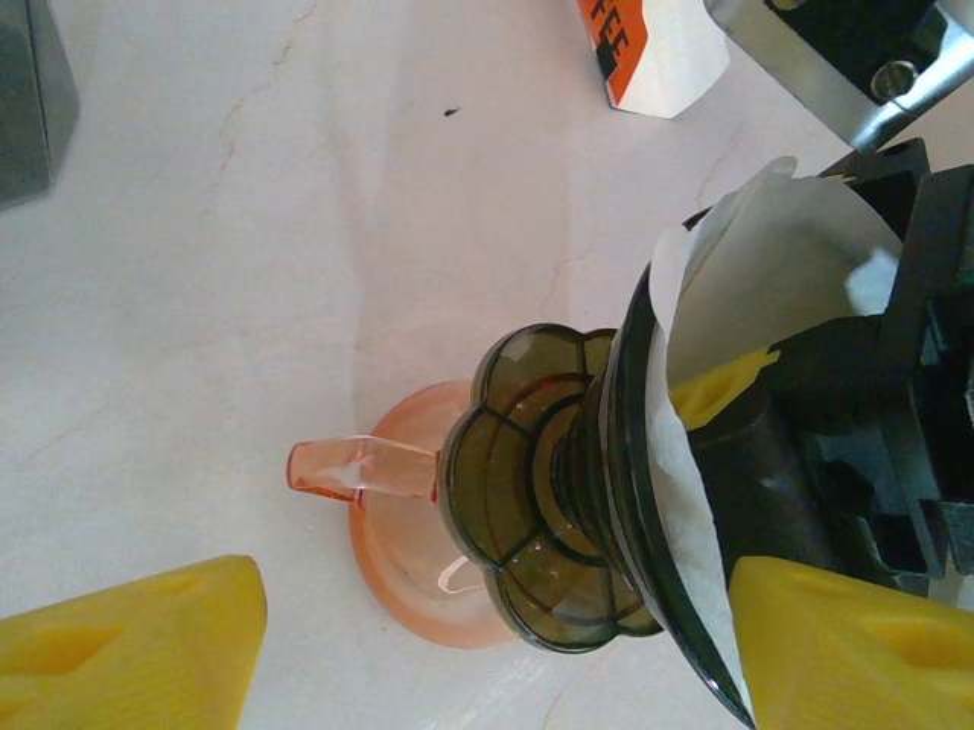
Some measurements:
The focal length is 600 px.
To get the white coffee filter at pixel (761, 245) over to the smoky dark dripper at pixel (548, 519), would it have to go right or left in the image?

left

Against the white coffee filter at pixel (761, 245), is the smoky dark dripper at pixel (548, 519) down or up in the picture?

down

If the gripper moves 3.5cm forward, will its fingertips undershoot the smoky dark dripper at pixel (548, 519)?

yep

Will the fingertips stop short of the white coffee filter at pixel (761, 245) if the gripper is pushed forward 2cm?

yep

